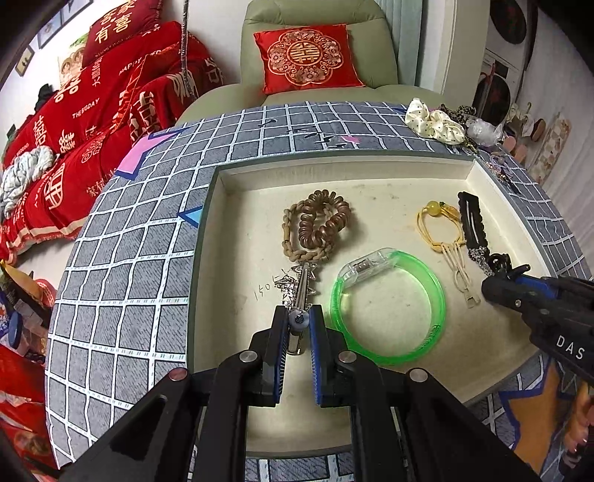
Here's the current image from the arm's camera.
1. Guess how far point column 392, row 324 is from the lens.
About 133 mm.
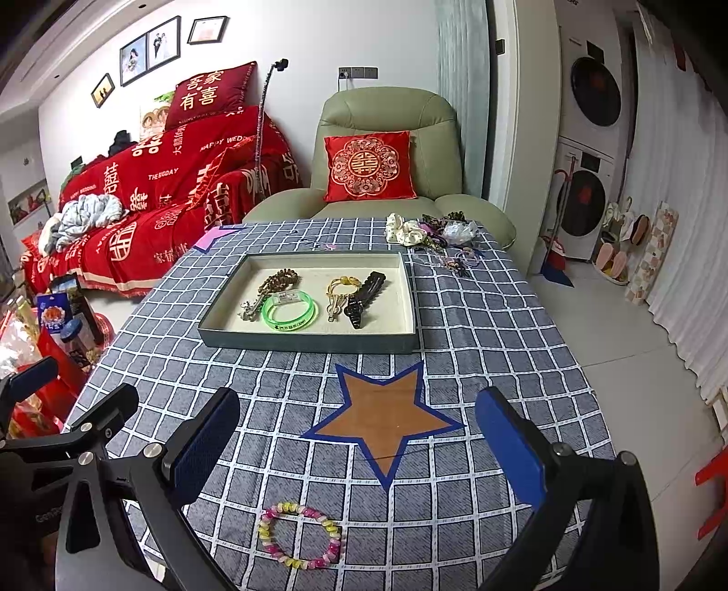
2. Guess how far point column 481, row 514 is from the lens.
About 186 mm.
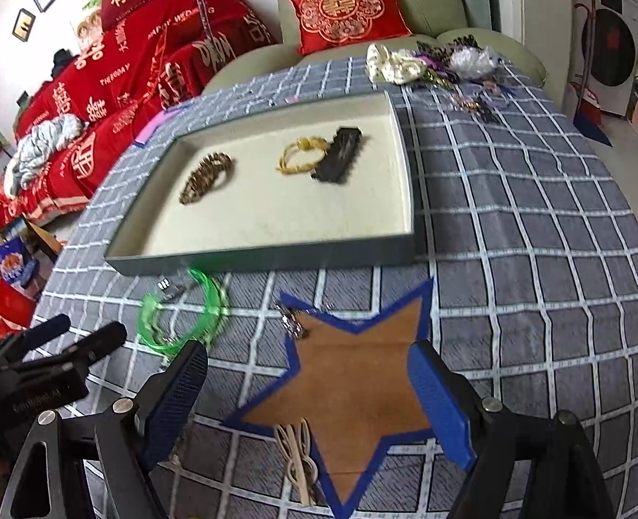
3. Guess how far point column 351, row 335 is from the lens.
About 183 mm.
